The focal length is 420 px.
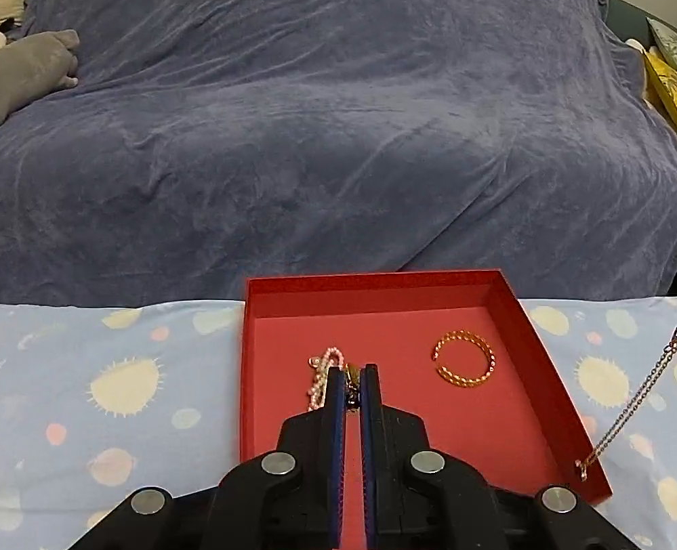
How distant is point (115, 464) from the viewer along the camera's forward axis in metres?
0.258

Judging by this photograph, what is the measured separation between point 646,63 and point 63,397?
1.732 metres

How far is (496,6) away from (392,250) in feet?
2.983

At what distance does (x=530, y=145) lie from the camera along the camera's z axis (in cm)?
81.0

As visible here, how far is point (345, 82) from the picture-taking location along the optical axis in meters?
0.946

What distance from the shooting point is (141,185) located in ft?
2.371

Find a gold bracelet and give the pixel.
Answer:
(463, 359)

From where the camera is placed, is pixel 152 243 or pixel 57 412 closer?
pixel 57 412

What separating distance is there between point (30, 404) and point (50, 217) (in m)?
0.595

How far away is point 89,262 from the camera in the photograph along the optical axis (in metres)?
0.781

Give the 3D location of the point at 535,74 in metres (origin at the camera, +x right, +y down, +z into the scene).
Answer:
(0.567, -0.587, 1.023)

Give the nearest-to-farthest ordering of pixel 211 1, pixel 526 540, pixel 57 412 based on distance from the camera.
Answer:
pixel 526 540 < pixel 57 412 < pixel 211 1

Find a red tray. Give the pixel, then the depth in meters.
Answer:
(522, 375), 0.342 meters

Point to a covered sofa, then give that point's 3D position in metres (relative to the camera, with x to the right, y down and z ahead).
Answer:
(318, 127), at (-0.038, -0.278, 0.760)

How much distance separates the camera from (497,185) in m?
0.798

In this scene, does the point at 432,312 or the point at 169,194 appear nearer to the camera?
the point at 432,312

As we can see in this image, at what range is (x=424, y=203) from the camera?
0.792 meters

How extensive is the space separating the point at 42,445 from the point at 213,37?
1028 mm

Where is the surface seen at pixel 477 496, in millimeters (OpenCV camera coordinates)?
(25, 40, 66)

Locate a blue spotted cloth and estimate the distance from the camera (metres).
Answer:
(81, 431), 0.273 metres

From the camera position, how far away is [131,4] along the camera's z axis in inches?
38.34
